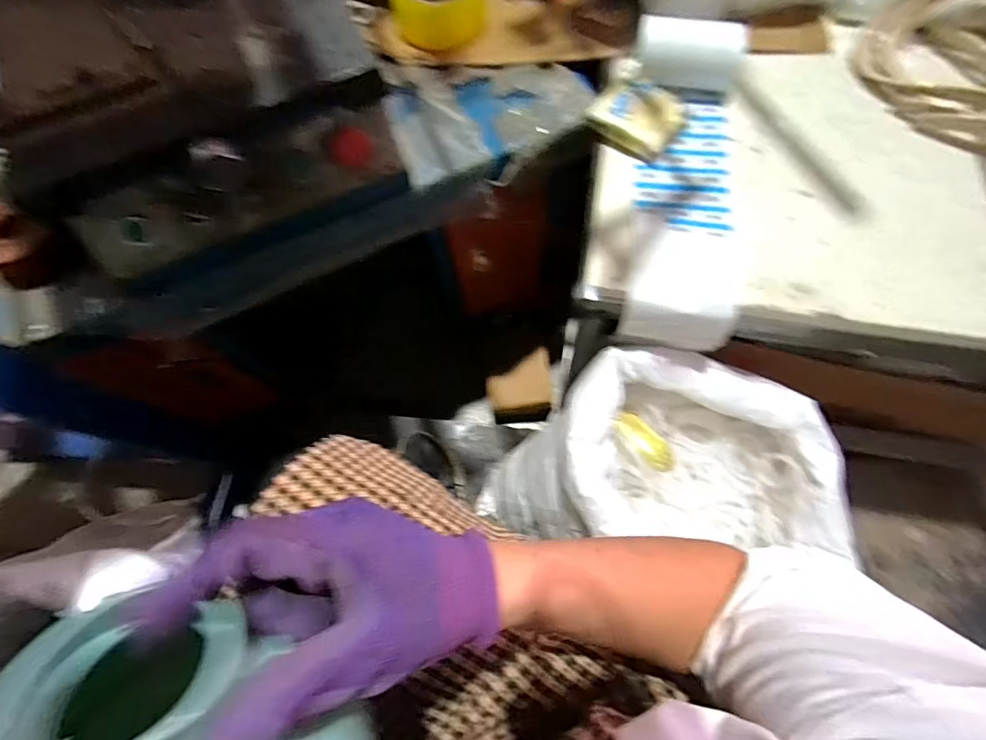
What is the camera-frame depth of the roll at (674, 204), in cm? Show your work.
Opposite edges: (699, 20), (678, 347)
Actual span parallel to the image plane ≈ 36.9 cm
Span in the image = √((699 - 678)² + (347 - 20)²) = 328 px
Focal length ≈ 470 px
Depth = focal length × actual span / span in the image = 470 × 36.9 / 328 = 52.9 cm
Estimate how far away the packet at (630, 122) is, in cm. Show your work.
Opposite edges: (602, 91), (669, 144)
Actual span parallel to the image plane ≈ 10.2 cm
Span in the image = √((669 - 602)² + (144 - 91)²) = 85 px
Depth = focal length × actual span / span in the image = 470 × 10.2 / 85 = 56.4 cm
